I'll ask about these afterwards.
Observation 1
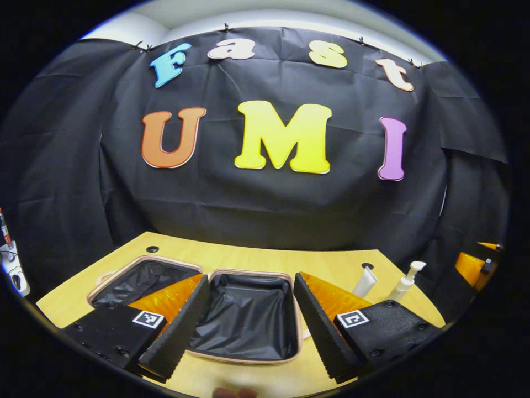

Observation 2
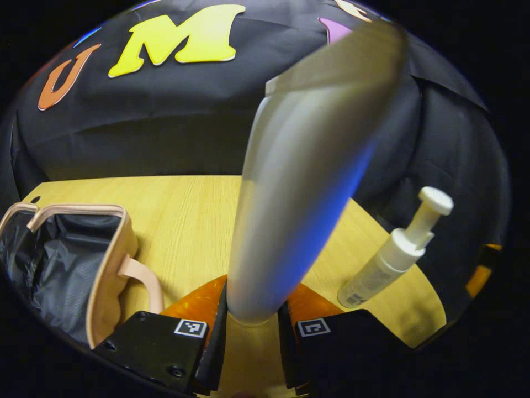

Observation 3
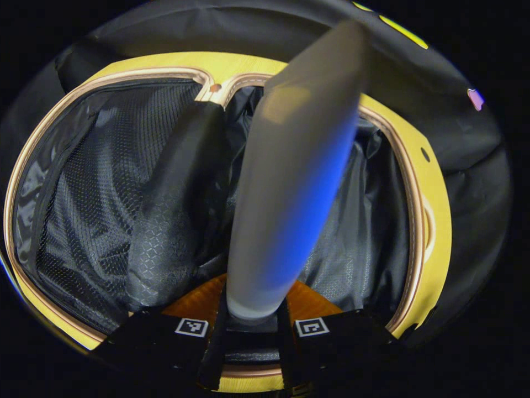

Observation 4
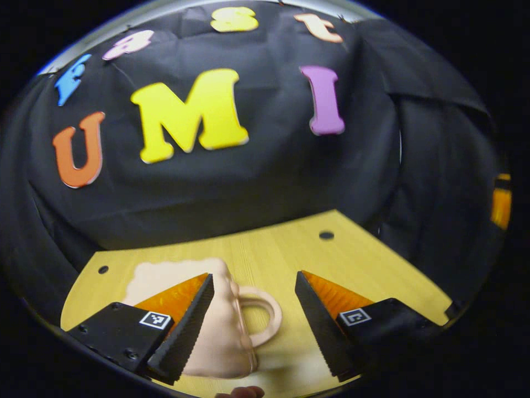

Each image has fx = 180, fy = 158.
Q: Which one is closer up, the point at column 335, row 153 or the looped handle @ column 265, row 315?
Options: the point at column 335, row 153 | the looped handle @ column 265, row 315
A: the looped handle @ column 265, row 315
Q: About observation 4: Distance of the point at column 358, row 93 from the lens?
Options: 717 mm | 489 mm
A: 489 mm
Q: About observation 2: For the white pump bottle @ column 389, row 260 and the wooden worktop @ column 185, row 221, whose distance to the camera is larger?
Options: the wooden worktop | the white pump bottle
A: the wooden worktop
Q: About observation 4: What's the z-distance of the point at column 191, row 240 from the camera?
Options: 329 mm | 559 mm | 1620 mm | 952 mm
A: 559 mm
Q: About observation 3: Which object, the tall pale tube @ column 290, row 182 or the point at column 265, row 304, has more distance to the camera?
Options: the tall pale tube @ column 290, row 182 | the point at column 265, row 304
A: the point at column 265, row 304
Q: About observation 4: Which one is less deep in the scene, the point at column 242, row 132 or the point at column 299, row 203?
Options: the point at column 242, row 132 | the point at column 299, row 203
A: the point at column 242, row 132
